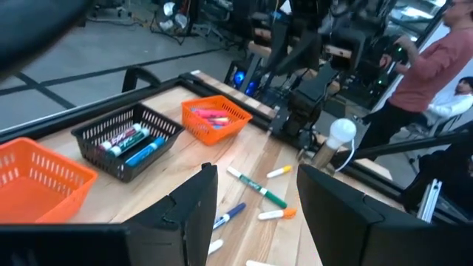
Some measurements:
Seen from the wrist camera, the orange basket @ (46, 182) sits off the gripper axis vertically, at 4.3 in down.
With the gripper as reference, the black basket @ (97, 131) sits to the left.
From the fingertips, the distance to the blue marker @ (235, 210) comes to 12.1 in.
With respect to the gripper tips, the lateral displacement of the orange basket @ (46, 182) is 10.3 in to the left.
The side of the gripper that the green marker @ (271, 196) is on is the right.
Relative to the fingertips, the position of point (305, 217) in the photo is lower.
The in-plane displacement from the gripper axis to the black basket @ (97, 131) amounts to 9.5 in to the left and 2.9 in down.
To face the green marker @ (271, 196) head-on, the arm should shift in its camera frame down.
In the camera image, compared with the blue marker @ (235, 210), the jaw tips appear higher.
